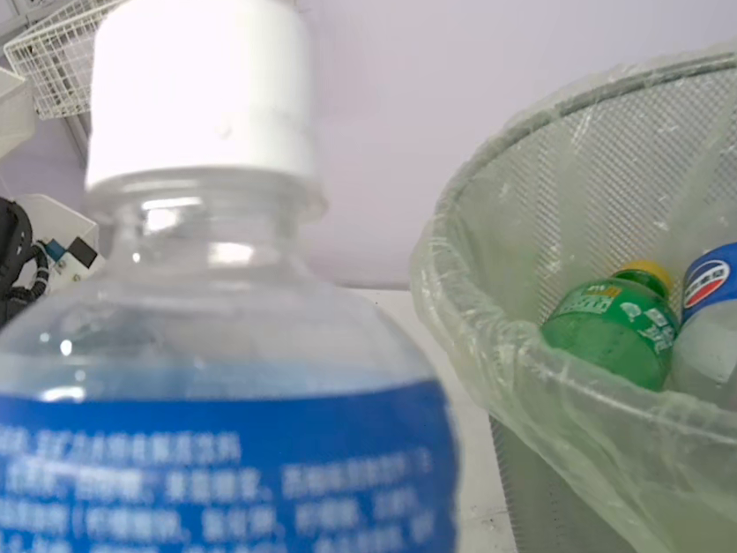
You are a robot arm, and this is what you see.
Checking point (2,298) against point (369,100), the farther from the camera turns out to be point (369,100).
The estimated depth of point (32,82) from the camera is 22.8 inches.
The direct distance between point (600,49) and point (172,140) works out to 23.3 inches.
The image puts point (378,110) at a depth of 26.6 inches.
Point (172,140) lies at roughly 2.4 inches from the camera.
